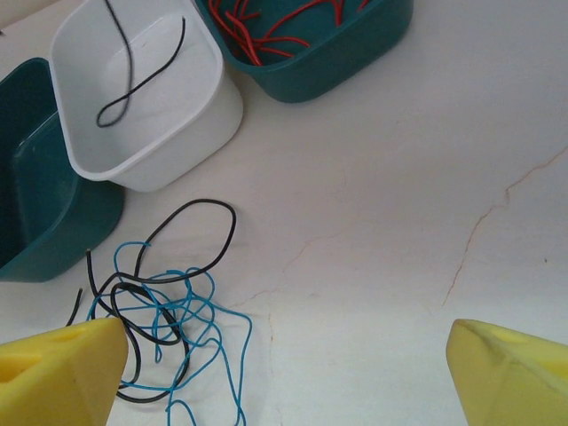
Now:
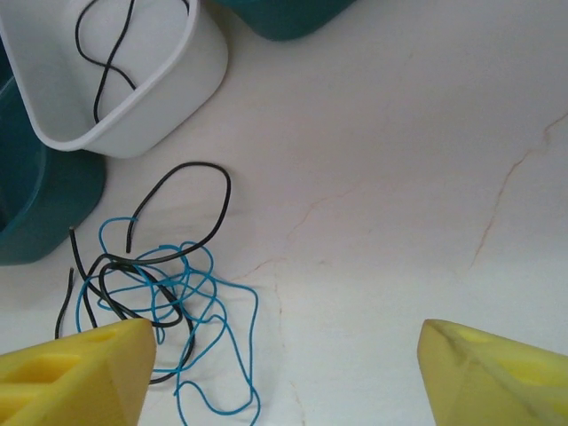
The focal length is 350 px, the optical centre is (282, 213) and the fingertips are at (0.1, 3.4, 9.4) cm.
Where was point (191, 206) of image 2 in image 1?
[199, 238]
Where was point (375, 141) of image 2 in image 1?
[365, 190]
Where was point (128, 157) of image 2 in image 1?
[146, 191]
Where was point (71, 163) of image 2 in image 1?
[95, 193]
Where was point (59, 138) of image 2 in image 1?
[90, 169]
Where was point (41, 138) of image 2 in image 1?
[75, 168]
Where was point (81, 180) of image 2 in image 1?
[101, 209]
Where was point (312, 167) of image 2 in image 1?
[309, 209]
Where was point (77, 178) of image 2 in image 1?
[99, 206]
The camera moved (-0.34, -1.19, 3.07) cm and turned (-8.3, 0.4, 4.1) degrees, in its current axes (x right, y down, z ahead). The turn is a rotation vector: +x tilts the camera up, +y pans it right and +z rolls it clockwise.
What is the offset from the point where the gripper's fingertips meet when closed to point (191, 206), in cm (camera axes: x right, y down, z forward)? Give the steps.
In image 1: (199, 238)
Lens distortion: small
Without the rotation = (199, 238) rotated by (8.3, -0.4, -4.1) degrees = (197, 193)
Shift in y = 193 − 206 = -13 px
Pixels from centre = 193 − 213 = -20 px
Depth = (focal length × move down − pixels from centre × move ahead) ÷ shift = (350 × (-1.19) − (-20) × 3.07) ÷ (-13) = (-416.5 − (-61.4)) ÷ (-13) = -355.1 ÷ (-13) = 27.3 cm
Right of the camera = (x − centre x) × depth ÷ focal length = (191 − 282) × 27.3 ÷ 350 = -7.1 cm
Down from the camera = (y − centre y) × depth ÷ focal length = (206 − 213) × 27.3 ÷ 350 = -0.5 cm
Offset = (right, down, depth) − fingertips = (-7.1, -0.5, 27.3) − (0.1, 3.4, 9.4) = (-7.2, -3.9, 17.9) cm
If I closed now, would that point be between the fingertips? no
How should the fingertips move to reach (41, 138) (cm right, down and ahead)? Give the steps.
In image 1: (75, 168)
Lens distortion: small, but the shift is too small to rely on once the turn is undone
Depth ≈ 25.7 cm
Right of the camera ≈ -17.9 cm
Down from the camera ≈ -5.6 cm
Offset = (right, down, depth) − fingertips = (-17.9, -5.6, 25.7) − (0.1, 3.4, 9.4) = (-18.0, -9.0, 16.3) cm
If I closed now, would that point be between the fingertips? no
